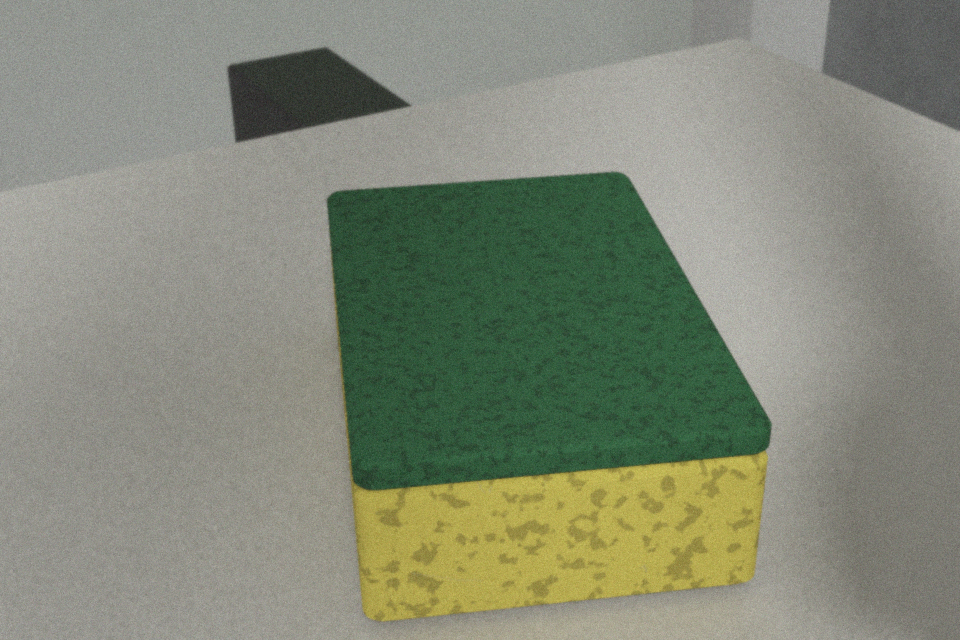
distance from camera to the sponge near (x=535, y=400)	9.5 in.
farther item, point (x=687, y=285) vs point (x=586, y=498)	Point (x=687, y=285).
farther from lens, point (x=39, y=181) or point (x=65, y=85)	Point (x=65, y=85).
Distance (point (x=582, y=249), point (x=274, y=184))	6.0 in.
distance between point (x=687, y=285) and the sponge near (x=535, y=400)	2.1 in.
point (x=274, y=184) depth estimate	16.4 in.
